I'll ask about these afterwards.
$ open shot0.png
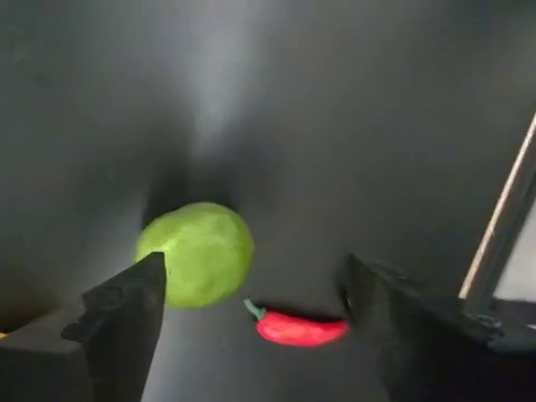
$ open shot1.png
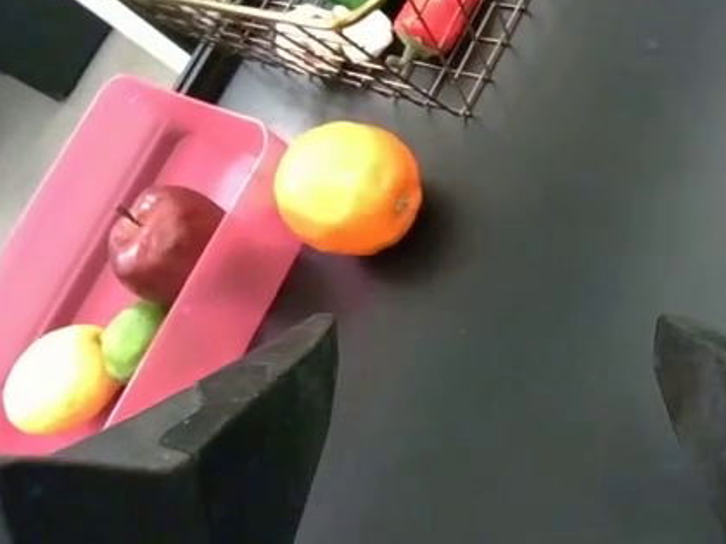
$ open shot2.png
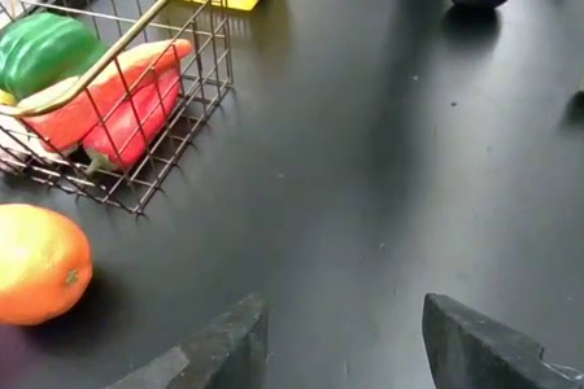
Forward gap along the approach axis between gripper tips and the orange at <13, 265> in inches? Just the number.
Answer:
4.1
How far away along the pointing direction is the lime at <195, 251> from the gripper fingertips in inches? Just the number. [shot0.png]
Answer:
1.2
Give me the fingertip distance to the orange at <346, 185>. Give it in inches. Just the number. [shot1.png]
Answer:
7.0
